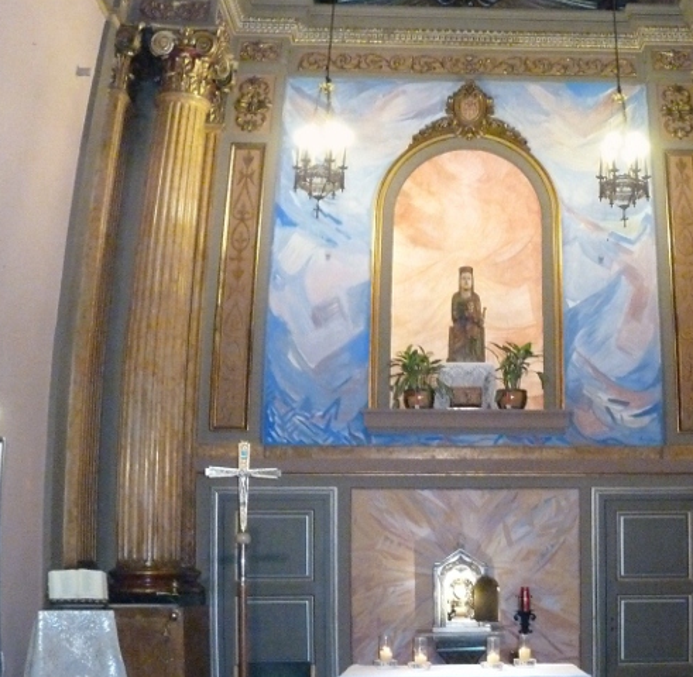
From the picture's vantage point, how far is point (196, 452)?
1089 cm

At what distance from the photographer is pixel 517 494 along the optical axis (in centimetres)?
1083

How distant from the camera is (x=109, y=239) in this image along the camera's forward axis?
421 inches

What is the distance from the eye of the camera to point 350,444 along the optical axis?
1097cm

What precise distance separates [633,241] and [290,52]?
3.35 m

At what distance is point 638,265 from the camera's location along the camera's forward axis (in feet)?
36.5

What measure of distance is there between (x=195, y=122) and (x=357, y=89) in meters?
1.61

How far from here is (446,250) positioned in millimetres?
11629

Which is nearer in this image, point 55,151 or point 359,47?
point 55,151

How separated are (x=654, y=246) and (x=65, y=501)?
4.99 metres

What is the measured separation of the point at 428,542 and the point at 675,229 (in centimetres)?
323

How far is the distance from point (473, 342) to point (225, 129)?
8.99 ft

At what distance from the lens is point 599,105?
1152 centimetres

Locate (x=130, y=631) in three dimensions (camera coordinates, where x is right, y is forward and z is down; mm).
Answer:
(-1474, 9933, 2009)

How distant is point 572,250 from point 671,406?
153cm

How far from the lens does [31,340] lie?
959 centimetres

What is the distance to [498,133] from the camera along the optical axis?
11.5 meters

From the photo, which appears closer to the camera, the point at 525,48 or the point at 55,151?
the point at 55,151

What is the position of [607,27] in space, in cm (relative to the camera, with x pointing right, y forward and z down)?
(227, 1161, -271)

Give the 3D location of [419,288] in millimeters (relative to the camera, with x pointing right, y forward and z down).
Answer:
(621, 11582, -424)

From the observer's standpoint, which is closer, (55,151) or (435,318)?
(55,151)
